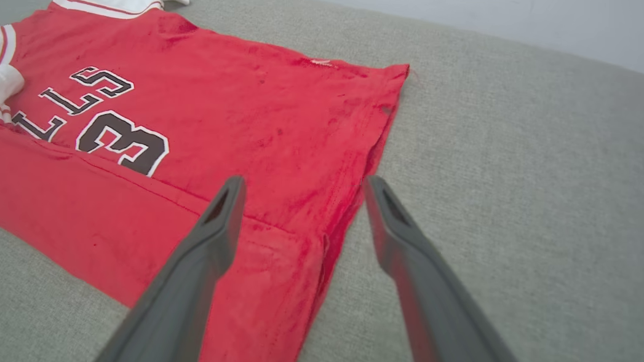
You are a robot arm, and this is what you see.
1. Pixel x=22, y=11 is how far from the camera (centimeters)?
About 34.0 cm
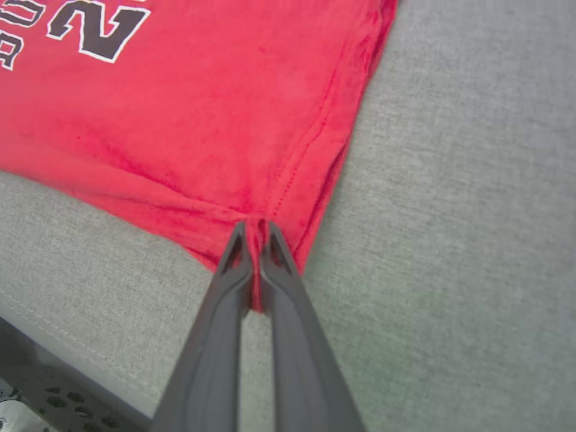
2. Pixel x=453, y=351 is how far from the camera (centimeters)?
About 11.2 cm
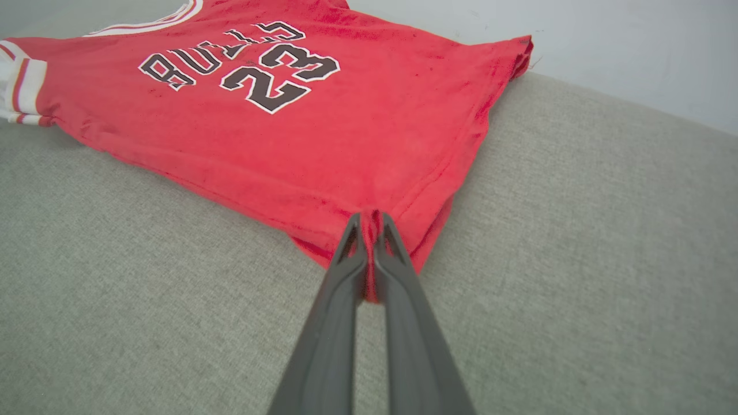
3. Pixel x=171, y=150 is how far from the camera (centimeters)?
About 19.5 cm
